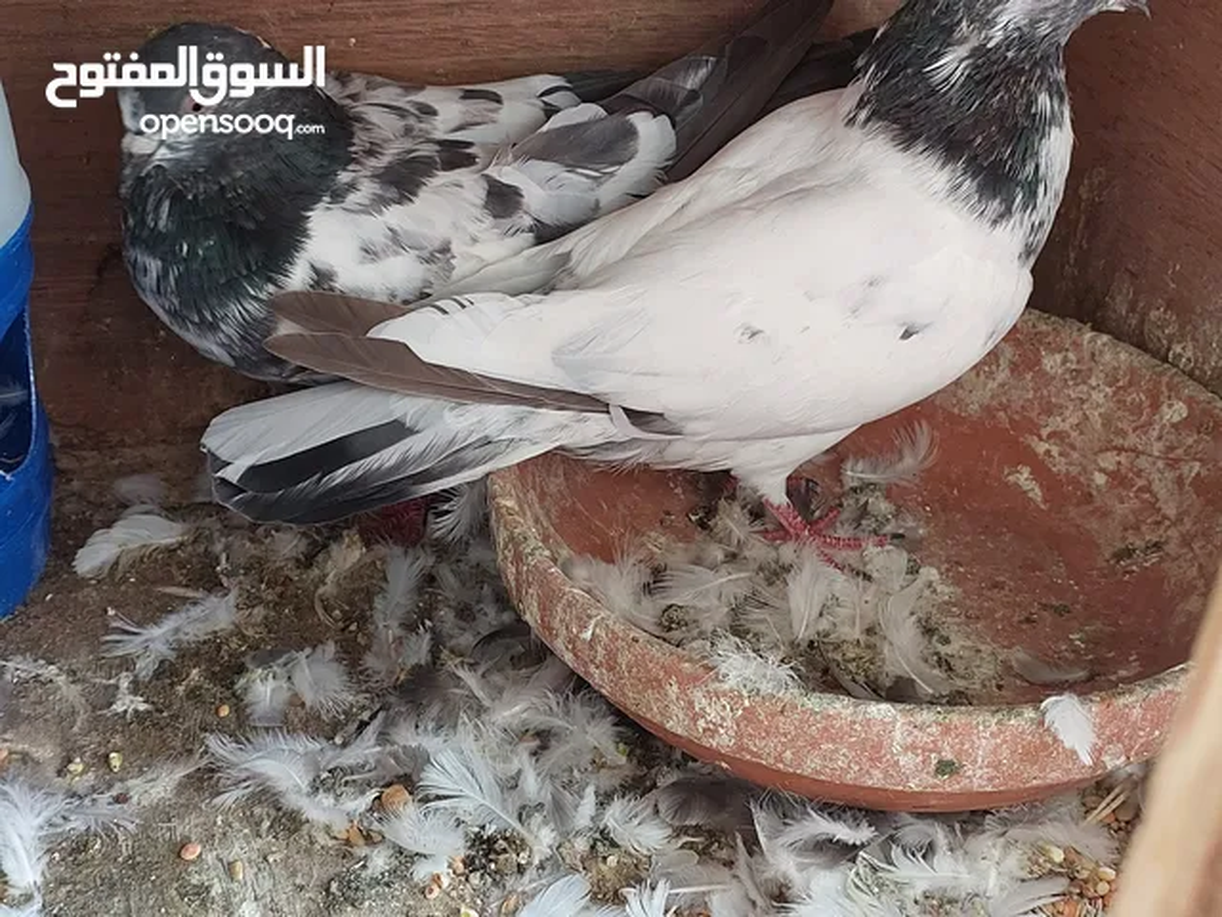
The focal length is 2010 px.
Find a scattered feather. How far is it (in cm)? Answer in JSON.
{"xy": [298, 772], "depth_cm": 60.1}
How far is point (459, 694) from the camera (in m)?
0.63
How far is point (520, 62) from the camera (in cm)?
67.2
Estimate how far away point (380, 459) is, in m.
0.58
